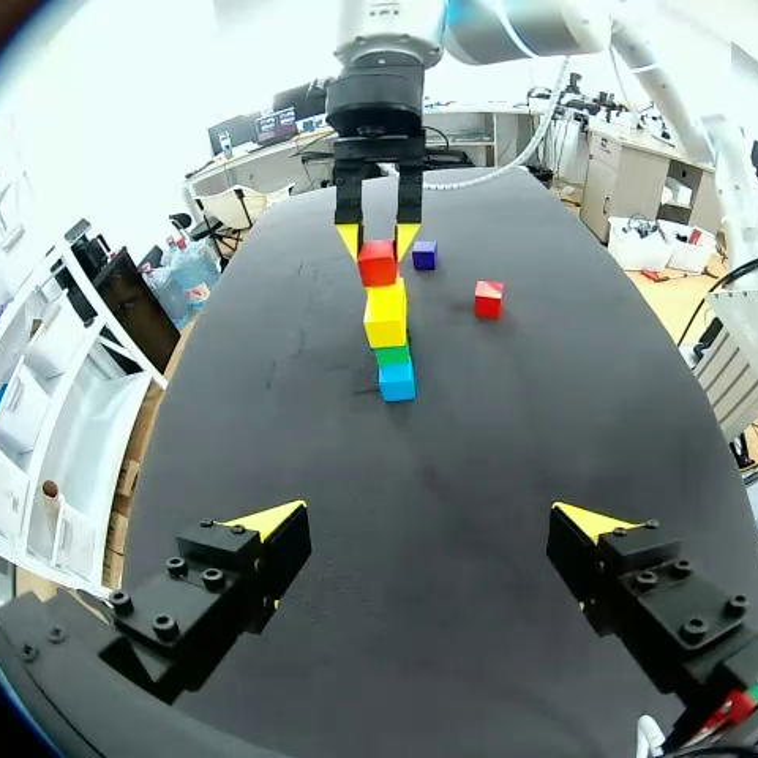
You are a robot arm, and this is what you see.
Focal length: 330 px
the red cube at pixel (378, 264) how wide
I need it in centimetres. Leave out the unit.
3.4
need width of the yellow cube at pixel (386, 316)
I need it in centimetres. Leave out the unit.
3.4
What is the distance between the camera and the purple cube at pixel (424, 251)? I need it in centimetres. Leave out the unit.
42.7
